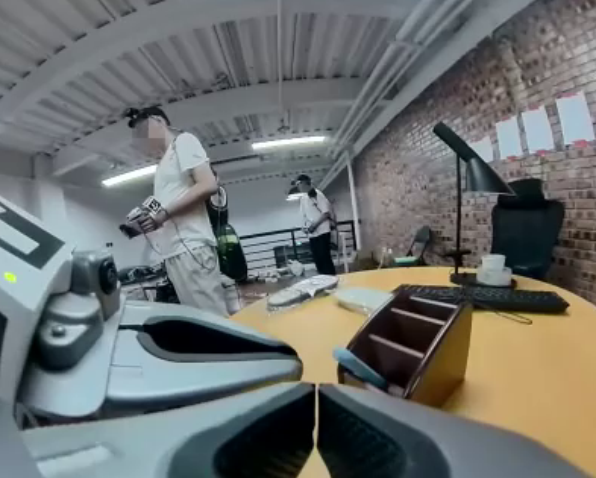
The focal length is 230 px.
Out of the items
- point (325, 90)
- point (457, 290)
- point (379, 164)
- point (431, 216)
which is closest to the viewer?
point (457, 290)

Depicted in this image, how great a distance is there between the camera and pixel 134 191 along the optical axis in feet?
15.517

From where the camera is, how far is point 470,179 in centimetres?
57.8

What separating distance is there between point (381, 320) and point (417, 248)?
277.3cm

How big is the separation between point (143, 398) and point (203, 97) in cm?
363.0

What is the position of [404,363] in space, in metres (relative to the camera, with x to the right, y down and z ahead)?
(0.118, 0.137, 0.215)

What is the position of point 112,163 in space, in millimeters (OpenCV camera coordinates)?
(-3436, -1490, 3637)

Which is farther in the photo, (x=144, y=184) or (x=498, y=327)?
(x=144, y=184)

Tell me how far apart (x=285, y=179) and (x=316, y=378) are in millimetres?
4981

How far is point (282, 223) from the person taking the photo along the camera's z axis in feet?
16.697

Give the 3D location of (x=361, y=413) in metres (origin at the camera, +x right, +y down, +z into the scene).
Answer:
(0.022, 0.060, 0.064)

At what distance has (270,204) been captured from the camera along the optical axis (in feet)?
16.567

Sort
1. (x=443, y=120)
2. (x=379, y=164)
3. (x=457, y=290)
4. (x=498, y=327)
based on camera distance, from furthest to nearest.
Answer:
(x=379, y=164)
(x=443, y=120)
(x=457, y=290)
(x=498, y=327)

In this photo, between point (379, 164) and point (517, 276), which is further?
point (379, 164)

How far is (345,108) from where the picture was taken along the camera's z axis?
3700 millimetres

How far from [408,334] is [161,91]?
143.15 inches

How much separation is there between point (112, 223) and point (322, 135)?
4577 mm

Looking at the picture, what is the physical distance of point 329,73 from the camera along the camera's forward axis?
2.812 m

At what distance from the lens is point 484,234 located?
1688mm

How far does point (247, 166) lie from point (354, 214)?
2.569 meters

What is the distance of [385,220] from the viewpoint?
12.439ft

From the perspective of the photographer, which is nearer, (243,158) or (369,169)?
(369,169)

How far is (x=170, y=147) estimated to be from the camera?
1171 millimetres
